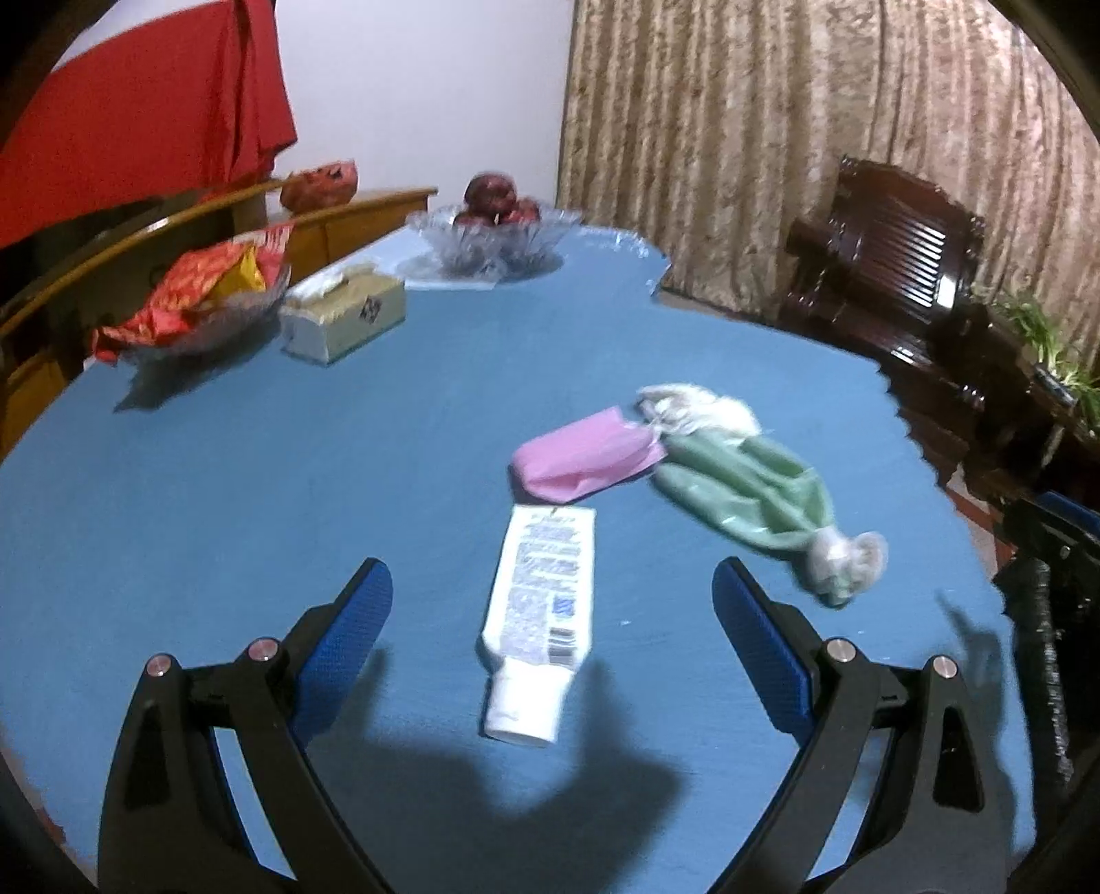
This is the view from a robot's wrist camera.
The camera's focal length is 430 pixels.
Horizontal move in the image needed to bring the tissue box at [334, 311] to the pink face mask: right.
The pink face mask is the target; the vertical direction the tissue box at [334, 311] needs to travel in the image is down.
